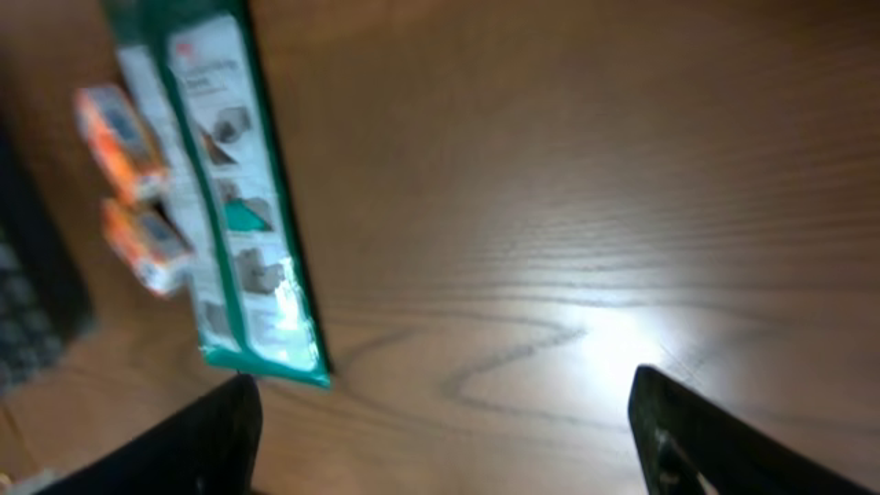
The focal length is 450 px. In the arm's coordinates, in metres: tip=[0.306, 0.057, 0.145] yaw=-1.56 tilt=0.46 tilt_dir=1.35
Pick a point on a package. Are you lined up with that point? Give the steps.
Package: pixel (114, 132)
Spot straight below the gripper: (568, 227)
Error right in the picture ≈ -0.312 m
Error up in the picture ≈ 0.038 m
Picture right, in the arm's axes = (cos(yaw), sin(yaw)) = (cos(-1.56), sin(-1.56)) = (0.011, -1.000)
Picture up, in the arm's axes = (-sin(yaw), cos(yaw)) = (1.000, 0.011)
Move = error right · picture right + error up · picture up = -0.312 · (0.011, -1.000) + 0.038 · (1.000, 0.011) = (0.035, 0.312) m
Target = tip + move = (0.306, 0.057) + (0.035, 0.312) = (0.341, 0.369) m
Length of the move = √(0.035² + 0.312²) = 0.314 m
Lined up (within 0.02 m)? 0.314 ≥ 0.02, so no
